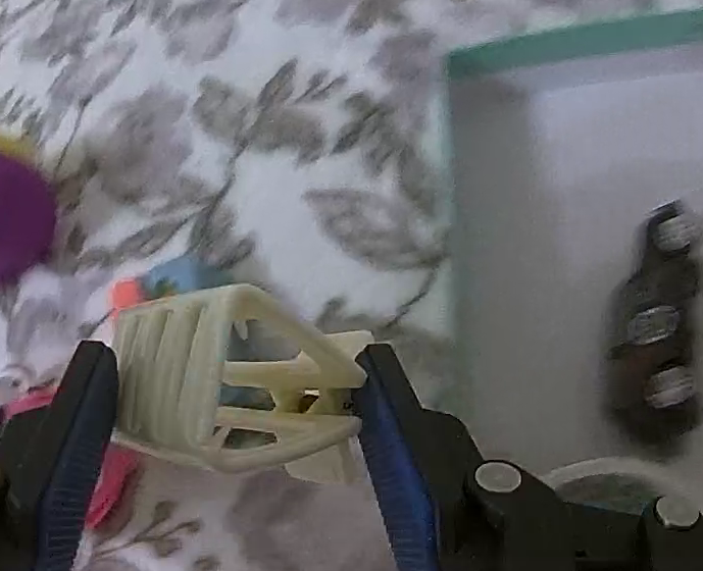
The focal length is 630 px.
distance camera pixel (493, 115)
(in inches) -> ~9.1in
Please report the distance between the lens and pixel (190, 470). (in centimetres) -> ~21.4cm
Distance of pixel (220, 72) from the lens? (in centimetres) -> ~29.4cm
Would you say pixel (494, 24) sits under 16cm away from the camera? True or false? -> false
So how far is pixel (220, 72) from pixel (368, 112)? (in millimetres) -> ~88mm
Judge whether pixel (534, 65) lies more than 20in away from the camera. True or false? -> false
